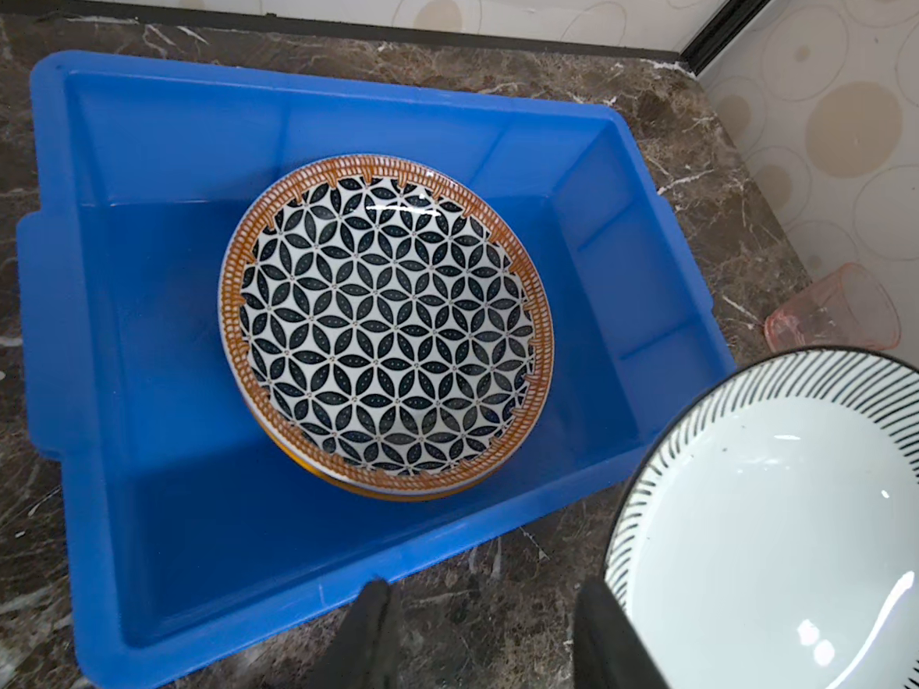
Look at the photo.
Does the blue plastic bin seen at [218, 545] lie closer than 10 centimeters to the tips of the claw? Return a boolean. False
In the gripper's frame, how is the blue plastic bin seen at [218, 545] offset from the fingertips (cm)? 13.2 to the left / 12.9 down / 12.8 forward
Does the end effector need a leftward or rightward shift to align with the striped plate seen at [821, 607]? right
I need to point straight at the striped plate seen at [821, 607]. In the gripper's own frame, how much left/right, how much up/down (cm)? 15.8 to the right / 13.5 down
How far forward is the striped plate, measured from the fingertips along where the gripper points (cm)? 9.7
